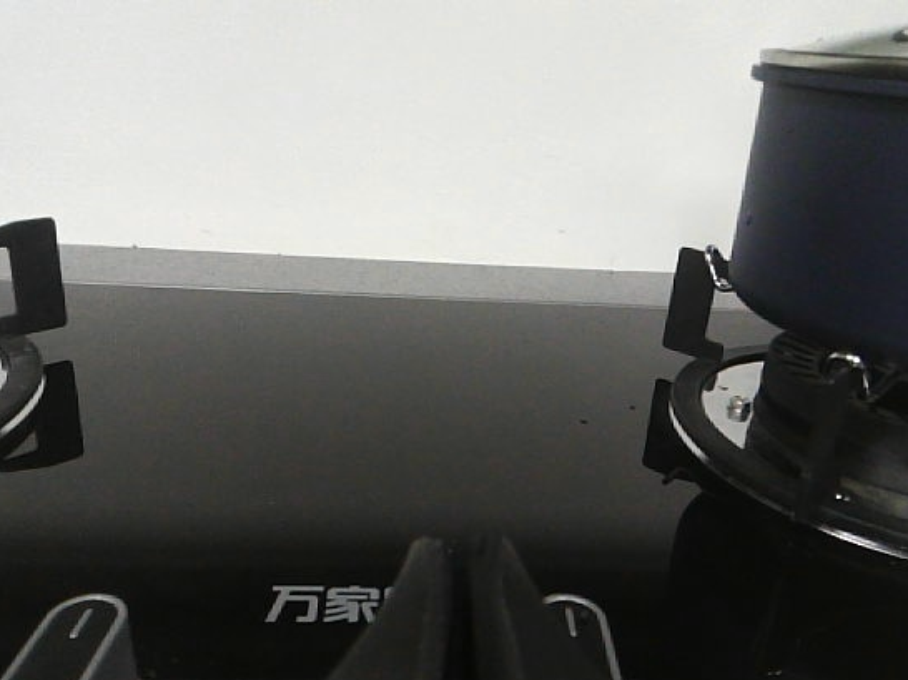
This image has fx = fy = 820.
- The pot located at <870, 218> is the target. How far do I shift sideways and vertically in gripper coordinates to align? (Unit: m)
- It's 0.128 meters right and 0.025 meters up.
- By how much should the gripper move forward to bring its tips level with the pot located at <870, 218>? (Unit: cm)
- 15.5 centimeters ahead.
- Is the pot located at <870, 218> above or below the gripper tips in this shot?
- In the shot, the pot located at <870, 218> is above the gripper tips.
